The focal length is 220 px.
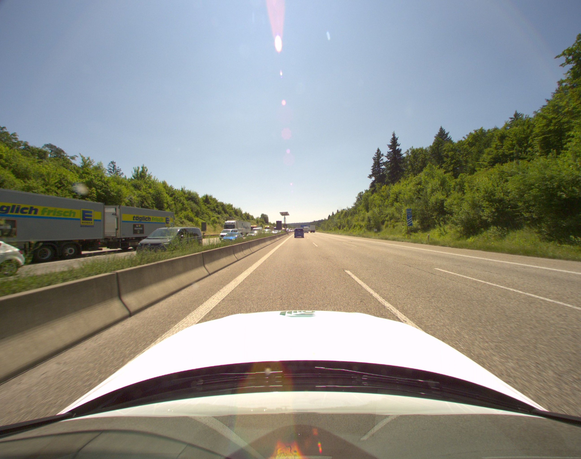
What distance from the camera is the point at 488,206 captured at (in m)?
20.5

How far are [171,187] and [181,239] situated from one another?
64978mm

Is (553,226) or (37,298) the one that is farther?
(553,226)

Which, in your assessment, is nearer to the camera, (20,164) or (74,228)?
(74,228)

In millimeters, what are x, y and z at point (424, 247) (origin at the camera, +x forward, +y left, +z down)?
(16452, -9846, 1468)

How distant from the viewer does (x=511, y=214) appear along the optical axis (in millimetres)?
17926

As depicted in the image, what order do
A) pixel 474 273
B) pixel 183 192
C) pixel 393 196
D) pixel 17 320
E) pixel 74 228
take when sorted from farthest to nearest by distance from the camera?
pixel 183 192
pixel 393 196
pixel 74 228
pixel 474 273
pixel 17 320

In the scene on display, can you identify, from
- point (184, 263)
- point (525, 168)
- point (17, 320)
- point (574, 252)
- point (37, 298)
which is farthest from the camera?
point (525, 168)

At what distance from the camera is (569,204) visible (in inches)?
547

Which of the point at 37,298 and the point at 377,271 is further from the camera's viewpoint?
the point at 377,271

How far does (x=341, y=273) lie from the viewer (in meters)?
7.50

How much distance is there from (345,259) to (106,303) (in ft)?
30.2

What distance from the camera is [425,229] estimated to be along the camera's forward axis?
30.0 m

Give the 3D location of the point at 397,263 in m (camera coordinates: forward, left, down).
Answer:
(9.37, -4.44, 1.49)

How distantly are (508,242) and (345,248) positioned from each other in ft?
37.5

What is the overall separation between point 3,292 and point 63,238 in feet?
47.4

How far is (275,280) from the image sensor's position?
6470 millimetres

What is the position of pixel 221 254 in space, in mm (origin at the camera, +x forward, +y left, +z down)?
(9227, 3090, 1110)

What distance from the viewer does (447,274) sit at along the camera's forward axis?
7091 mm

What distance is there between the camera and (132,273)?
427 cm

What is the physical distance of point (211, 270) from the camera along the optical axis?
25.1 ft

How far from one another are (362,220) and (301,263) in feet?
223

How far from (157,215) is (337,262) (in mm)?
20060
